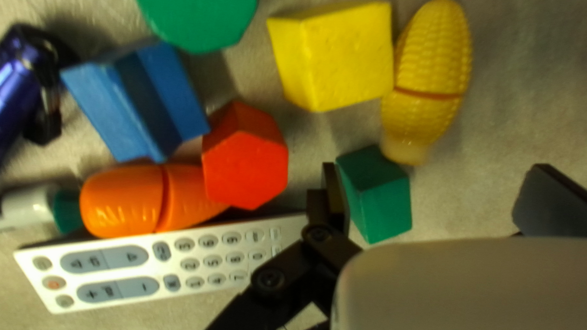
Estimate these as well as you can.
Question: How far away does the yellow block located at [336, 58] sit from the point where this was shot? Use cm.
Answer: 13.5cm, roughly.

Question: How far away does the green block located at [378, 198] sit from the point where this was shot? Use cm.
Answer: 16.7cm, roughly.

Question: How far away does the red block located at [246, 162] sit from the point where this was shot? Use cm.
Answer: 13.6cm, roughly.

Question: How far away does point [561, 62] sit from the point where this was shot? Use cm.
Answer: 19.5cm, roughly.

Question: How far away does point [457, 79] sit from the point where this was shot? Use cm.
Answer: 14.2cm, roughly.

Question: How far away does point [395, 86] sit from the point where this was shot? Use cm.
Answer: 15.0cm, roughly.

